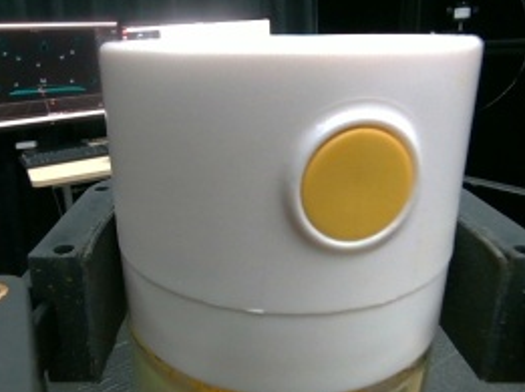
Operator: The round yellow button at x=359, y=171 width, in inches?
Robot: 0.6 inches
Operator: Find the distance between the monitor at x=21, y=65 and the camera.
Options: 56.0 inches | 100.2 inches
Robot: 56.0 inches
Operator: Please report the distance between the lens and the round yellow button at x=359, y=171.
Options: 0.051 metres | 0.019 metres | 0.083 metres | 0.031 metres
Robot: 0.051 metres
